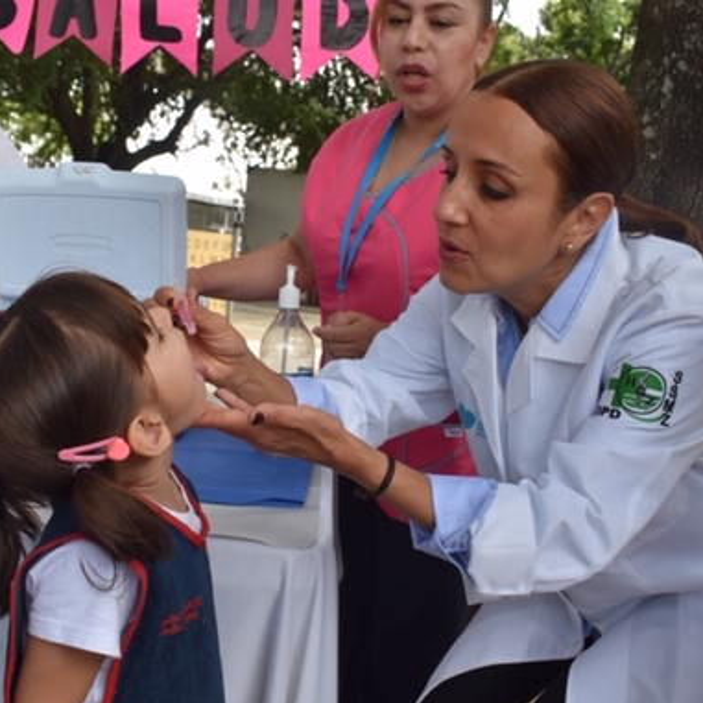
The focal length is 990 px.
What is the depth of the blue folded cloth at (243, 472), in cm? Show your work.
Edge pixels: (174, 458), (309, 490)
Real size ≈ 21.0 cm
Apparent size = √((309 - 174)² + (490 - 458)²) = 139 px
Distance = focal length × real size / apparent size = 990 × 21.0 / 139 = 149.6 cm
